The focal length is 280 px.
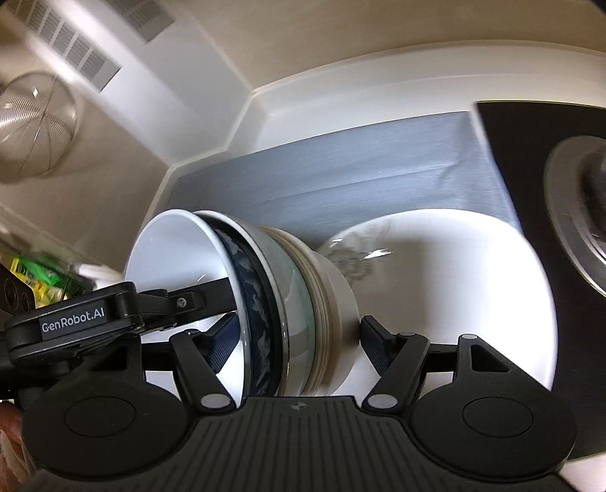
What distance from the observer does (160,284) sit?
16.2 cm

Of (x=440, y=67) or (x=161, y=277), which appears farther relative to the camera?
(x=440, y=67)

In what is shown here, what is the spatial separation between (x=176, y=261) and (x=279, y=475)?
147 mm

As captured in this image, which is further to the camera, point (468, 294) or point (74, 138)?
point (74, 138)

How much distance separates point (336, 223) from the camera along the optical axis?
1.052 feet

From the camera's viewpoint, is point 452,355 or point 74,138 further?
point 74,138

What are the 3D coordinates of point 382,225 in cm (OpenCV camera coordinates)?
(7.6, -2.7, 24.9)

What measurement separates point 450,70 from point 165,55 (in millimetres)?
437

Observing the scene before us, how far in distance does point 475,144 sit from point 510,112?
0.289 ft

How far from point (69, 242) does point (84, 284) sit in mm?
328

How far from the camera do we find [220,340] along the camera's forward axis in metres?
0.10

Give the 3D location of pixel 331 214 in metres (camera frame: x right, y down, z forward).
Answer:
(0.038, -0.047, 0.328)

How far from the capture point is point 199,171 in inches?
19.25

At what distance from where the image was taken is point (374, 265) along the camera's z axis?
254 mm

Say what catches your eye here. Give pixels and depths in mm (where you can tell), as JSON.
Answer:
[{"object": "black stovetop", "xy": [549, 159]}, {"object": "wire strainer", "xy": [34, 125]}, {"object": "grey mat", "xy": [341, 178], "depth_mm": 343}, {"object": "metal burner", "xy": [576, 212]}]

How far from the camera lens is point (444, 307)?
0.21 metres

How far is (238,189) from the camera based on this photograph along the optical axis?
1.392 feet

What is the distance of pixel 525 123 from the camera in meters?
0.24
